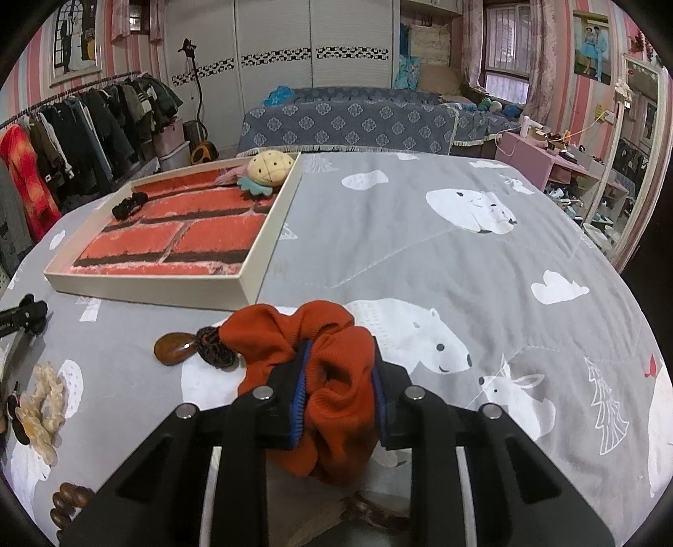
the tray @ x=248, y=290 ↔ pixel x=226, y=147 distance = 368.2 cm
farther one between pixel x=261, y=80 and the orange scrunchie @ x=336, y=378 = pixel x=261, y=80
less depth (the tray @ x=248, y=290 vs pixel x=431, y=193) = the tray @ x=248, y=290
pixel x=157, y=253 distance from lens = 22.9 cm
